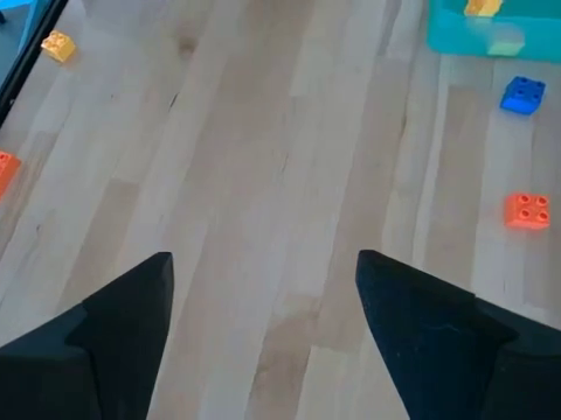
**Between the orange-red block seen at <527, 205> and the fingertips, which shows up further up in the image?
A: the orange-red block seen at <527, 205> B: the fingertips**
A

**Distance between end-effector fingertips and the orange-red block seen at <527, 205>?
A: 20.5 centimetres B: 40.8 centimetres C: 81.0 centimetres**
B

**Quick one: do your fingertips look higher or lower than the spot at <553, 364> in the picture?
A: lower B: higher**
B

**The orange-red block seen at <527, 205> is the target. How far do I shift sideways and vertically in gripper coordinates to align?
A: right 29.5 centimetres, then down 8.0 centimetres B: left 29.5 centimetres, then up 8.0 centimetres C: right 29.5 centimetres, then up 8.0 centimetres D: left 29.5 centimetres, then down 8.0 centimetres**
A

